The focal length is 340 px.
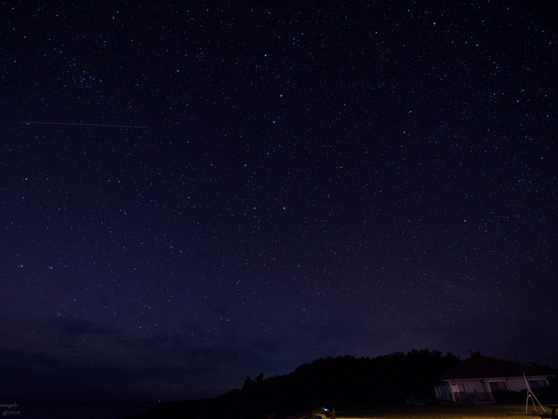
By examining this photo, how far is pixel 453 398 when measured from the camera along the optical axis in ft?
99.6

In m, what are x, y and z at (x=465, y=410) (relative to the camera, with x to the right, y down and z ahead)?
(11.27, 12.32, 21.01)

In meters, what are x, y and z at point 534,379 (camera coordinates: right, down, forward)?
(21.99, 14.83, 30.18)

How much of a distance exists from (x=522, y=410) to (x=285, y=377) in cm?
5310

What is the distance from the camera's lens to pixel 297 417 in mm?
12490

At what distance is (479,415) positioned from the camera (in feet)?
55.6

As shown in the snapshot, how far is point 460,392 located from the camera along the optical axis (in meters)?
30.5

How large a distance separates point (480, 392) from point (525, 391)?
324 centimetres

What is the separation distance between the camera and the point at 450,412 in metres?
19.6

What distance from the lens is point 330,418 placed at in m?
17.1

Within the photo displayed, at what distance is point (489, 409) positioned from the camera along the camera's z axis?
20872 millimetres

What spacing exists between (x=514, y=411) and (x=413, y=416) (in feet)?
16.8

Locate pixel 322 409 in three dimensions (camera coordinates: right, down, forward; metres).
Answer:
(2.31, 10.99, 18.40)

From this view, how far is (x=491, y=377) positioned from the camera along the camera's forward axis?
3038 centimetres

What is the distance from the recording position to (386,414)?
20.2m
